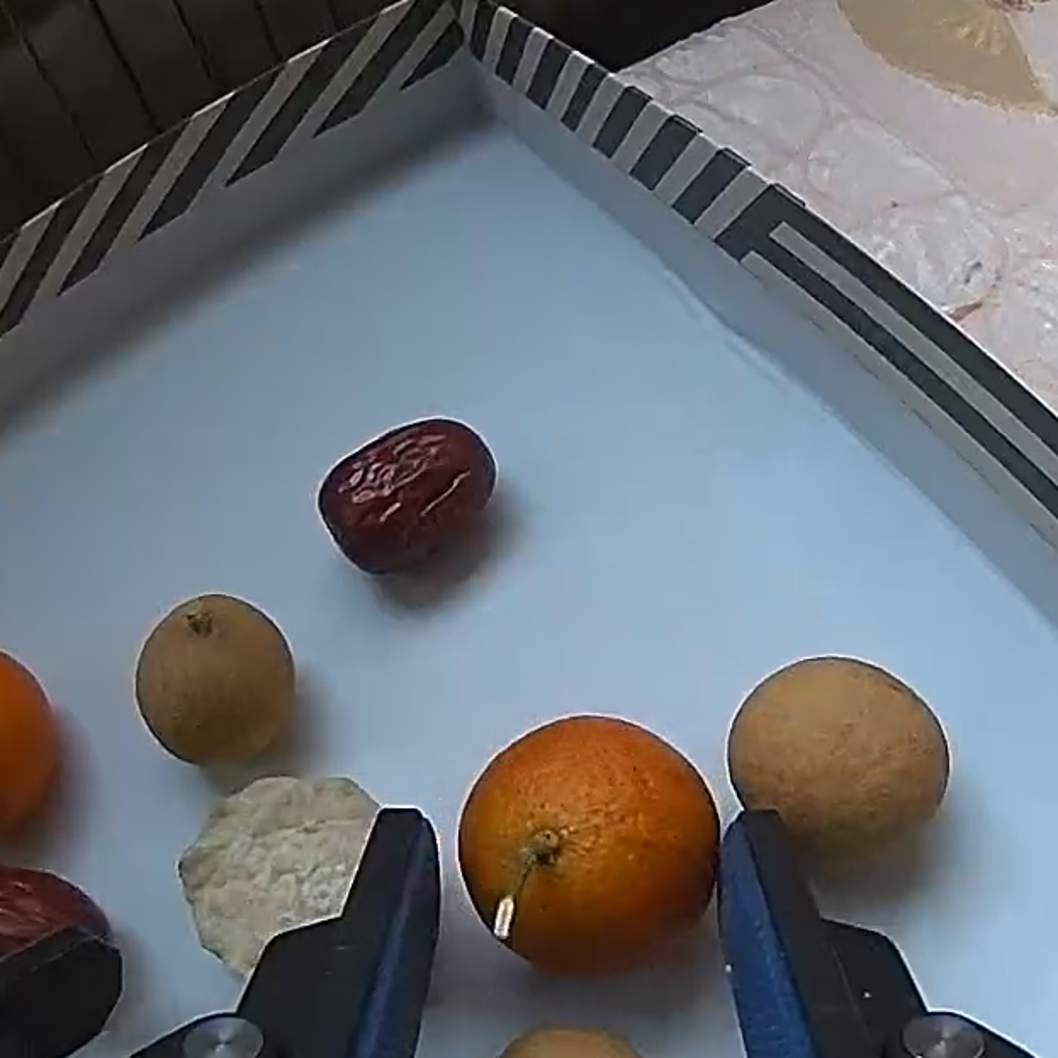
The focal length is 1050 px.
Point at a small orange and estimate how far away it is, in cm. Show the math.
Position in the image: (595, 826)
Opposite edges: (481, 917), (691, 768)
Size in the image = sqrt((691 - 481)^2 + (917 - 768)^2) = 257 px
Actual size ≈ 3.0 cm
Distance from the camera = focal length * actual size / size in the image = 1050 * 3.0 / 257 = 12.3 cm
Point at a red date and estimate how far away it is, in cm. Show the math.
Position in the image: (405, 496)
Opposite edges: (331, 534), (489, 455)
Size in the image = sqrt((489 - 331)^2 + (534 - 455)^2) = 177 px
Actual size ≈ 2.7 cm
Distance from the camera = focal length * actual size / size in the image = 1050 * 2.7 / 177 = 16.0 cm
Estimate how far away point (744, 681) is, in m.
0.15
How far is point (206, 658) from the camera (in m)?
0.14
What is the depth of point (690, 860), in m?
0.12
